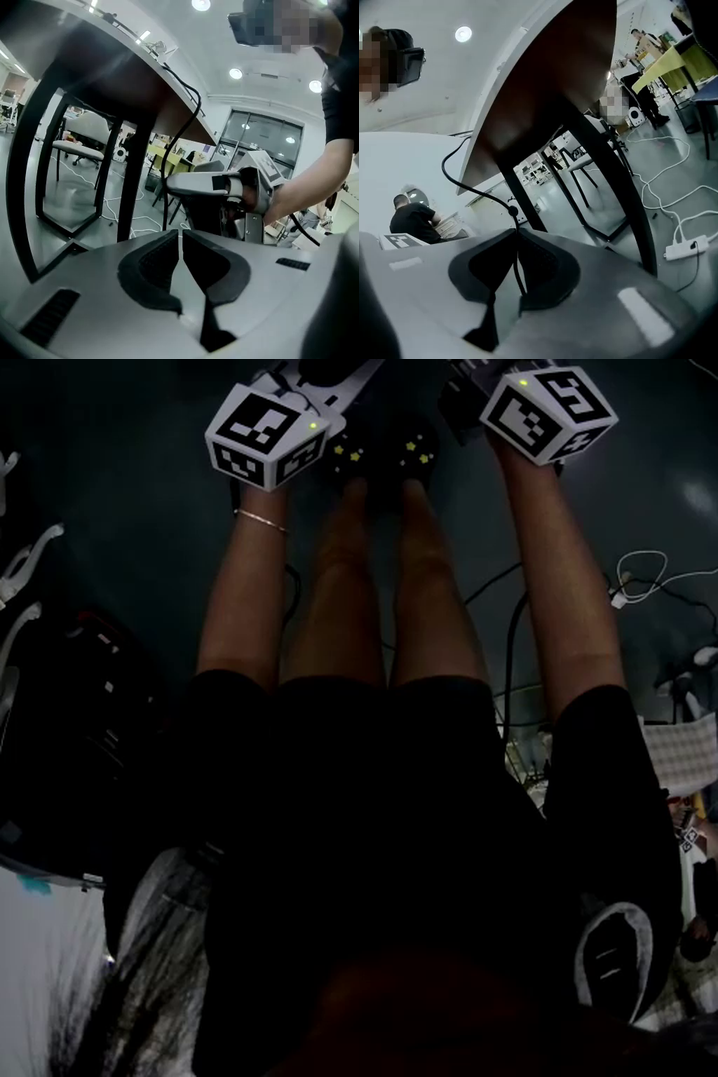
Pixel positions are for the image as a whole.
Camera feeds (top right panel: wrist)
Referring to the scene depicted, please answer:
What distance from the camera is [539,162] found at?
705.8cm

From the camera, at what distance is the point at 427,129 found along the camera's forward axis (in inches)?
137.54

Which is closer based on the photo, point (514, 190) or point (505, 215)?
point (514, 190)

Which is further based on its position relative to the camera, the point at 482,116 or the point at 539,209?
the point at 539,209

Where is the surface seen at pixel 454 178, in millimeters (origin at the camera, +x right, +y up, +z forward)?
(-1515, 11, 1570)

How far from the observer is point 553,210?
1504mm

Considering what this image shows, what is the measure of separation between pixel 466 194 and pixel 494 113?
1.971m

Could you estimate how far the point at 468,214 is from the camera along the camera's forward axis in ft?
5.010

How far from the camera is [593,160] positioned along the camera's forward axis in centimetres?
25.2

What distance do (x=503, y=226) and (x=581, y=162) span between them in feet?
4.079

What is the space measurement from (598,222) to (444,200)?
2057mm

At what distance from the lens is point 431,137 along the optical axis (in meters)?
1.410

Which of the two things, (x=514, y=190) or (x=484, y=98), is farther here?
(x=484, y=98)

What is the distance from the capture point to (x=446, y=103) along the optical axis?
10.953ft

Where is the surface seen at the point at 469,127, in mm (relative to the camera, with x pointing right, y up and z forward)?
(-4284, 3315, 5416)

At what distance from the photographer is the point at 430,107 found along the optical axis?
2749 millimetres

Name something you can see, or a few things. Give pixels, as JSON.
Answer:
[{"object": "grey floor", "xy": [702, 174]}, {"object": "thin black cable", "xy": [511, 210]}]

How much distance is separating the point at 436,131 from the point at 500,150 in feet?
24.127
